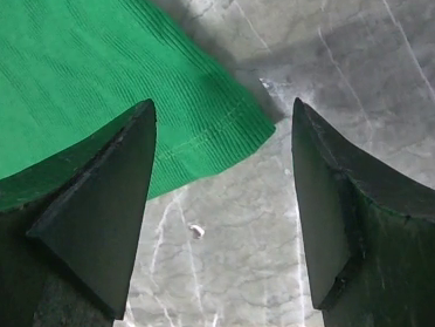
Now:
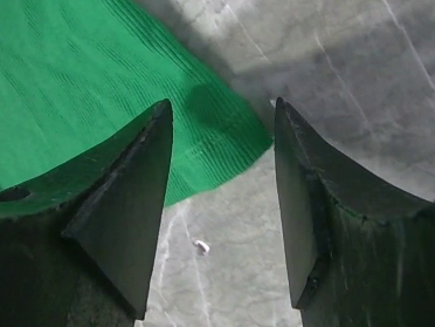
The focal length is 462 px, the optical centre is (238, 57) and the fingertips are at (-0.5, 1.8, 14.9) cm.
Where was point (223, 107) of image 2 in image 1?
[230, 97]
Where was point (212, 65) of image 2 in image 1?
[217, 57]
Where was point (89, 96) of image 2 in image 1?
[89, 87]
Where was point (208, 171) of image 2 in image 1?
[212, 158]
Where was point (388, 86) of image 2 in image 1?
[384, 77]
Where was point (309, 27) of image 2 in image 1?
[313, 23]
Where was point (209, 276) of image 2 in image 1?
[203, 259]
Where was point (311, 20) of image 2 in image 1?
[315, 17]
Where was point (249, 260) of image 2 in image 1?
[244, 242]
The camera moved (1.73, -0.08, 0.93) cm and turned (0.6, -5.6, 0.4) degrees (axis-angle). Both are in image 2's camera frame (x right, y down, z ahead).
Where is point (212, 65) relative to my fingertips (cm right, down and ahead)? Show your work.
Same point in image 1: (217, 57)
Lens distortion: small
With the camera's turn undone = (217, 57) rotated by (-0.6, 5.6, -0.4) degrees = (262, 62)
Parallax in x = 262 - 212 = 50 px
Pixels from centre = 262 - 238 = 24 px
Depth = (focal length * move right - pixels from centre * move ahead) / parallax = (462 * 1.73 - 24 * 0.93) / 50 = (799.26 - 22.32) / 50 = 776.94 / 50 = 15.5 cm
Right of the camera = (x - centre x) * depth / focal length = (212 - 238) * 15.5 / 462 = -0.9 cm
Down from the camera = (y - centre y) * depth / focal length = (65 - 57) * 15.5 / 462 = 0.3 cm
From the fingertips = (right, down, depth) - fingertips = (-0.9, 0.3, 15.5) - (-0.5, 1.8, 14.9) = (-0.4, -1.5, 0.6) cm
Would closing now pinch that exact spot? no
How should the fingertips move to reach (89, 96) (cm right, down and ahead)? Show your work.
Same point in image 1: (89, 87)
Lens distortion: small
With the camera's turn undone = (89, 87) rotated by (-0.6, 5.6, -0.4) degrees = (138, 92)
Parallax in x = 138 - 89 = 49 px
Pixels from centre = 138 - 238 = -100 px
Depth = (focal length * move right - pixels from centre * move ahead) / parallax = (462 * 1.73 - (-100) * 0.93) / 49 = (799.26 - (-93)) / 49 = 892.26 / 49 = 18.2 cm
Right of the camera = (x - centre x) * depth / focal length = (89 - 238) * 18.2 / 462 = -5.9 cm
Down from the camera = (y - centre y) * depth / focal length = (96 - 57) * 18.2 / 462 = 1.5 cm
From the fingertips = (right, down, depth) - fingertips = (-5.9, 1.5, 18.2) - (-0.5, 1.8, 14.9) = (-5.4, -0.3, 3.3) cm
Would closing now pinch that exact spot? no
